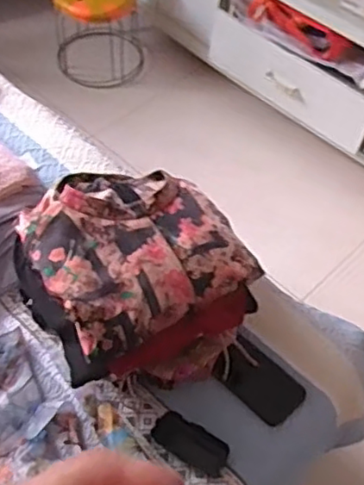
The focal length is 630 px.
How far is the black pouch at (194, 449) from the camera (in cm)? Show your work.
Edges: (156, 419), (226, 467)
True size ≈ 12.0 cm
Size in pixels = √((226 − 156)² + (467 − 419)²) = 85 px
Distance = focal length × true size ÷ size in pixels = 630 × 12.0 ÷ 85 = 88.9 cm
